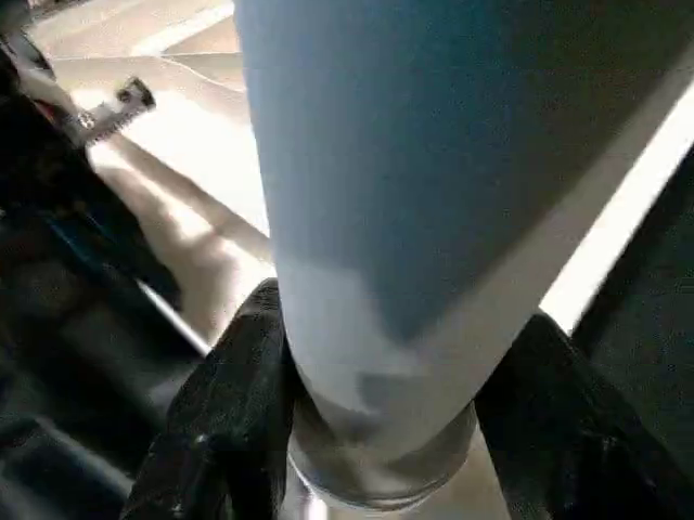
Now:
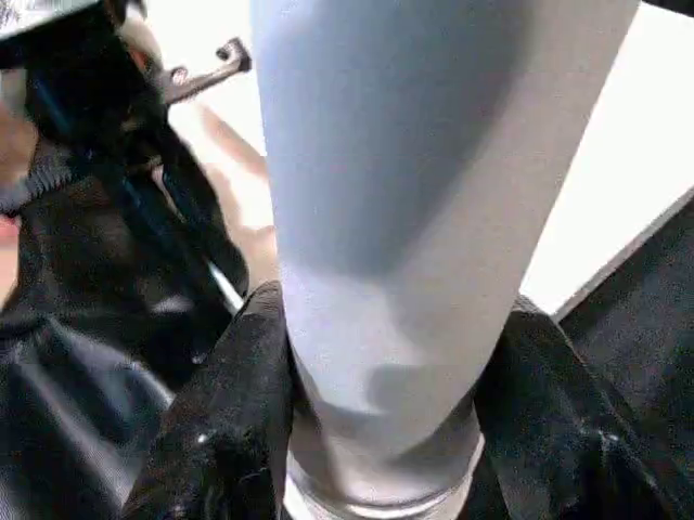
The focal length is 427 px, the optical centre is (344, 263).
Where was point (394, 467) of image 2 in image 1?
moved
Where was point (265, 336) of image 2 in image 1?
on the gripper
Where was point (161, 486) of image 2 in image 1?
on the gripper
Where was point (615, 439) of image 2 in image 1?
on the gripper
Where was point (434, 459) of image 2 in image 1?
on the gripper
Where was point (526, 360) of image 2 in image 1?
on the gripper
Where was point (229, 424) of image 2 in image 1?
on the gripper
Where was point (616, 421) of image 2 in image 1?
on the gripper
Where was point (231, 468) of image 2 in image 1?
on the gripper
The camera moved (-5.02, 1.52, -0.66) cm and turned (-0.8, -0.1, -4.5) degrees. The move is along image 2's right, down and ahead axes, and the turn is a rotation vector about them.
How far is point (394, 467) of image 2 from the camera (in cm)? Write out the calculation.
In image 1: it moved, so can't triangulate
Depth ≈ 8.7 cm
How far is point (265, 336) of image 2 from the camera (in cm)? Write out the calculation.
In image 1: it moves with the camera, so can't triangulate
Depth ≈ 7.7 cm
